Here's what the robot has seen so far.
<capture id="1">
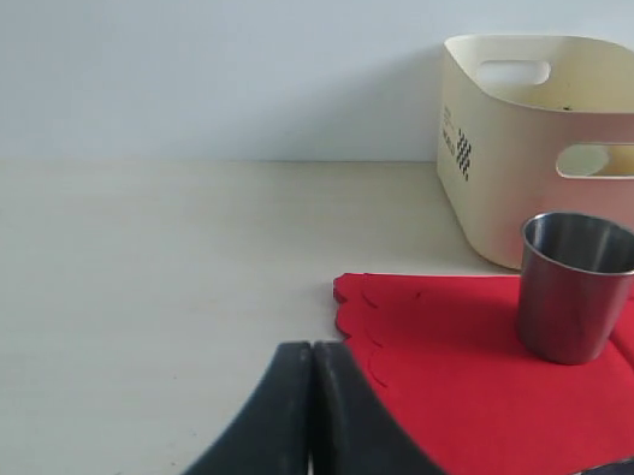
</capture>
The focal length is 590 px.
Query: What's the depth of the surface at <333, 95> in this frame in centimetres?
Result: Approximately 61.7 cm.
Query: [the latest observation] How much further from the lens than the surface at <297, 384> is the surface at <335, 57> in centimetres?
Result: My estimate is 49.7 cm.
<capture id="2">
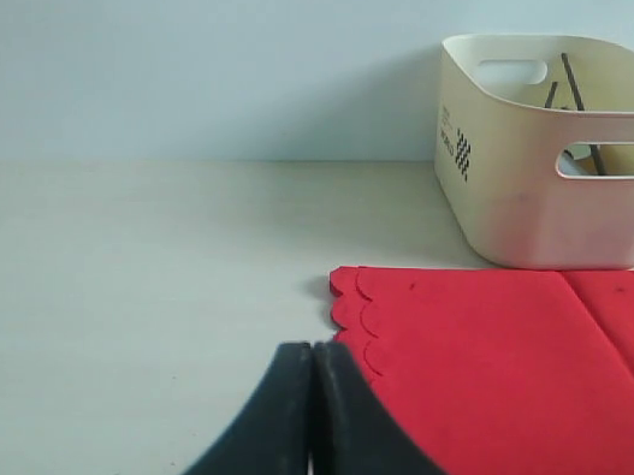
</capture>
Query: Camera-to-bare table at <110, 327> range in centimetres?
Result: Roughly 42.1 cm from the viewpoint.
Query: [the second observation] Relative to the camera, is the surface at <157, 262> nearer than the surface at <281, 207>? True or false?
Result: true
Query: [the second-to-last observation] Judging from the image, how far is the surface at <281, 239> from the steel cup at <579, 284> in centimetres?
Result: It comes to 25.3 cm.
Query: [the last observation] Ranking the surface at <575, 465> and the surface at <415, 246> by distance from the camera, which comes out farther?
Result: The surface at <415, 246> is the more distant one.
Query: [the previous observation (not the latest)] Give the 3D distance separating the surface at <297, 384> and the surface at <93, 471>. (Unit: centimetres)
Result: Just about 27.3 cm.
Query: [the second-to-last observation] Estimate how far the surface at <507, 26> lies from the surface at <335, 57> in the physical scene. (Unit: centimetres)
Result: Approximately 16.9 cm.
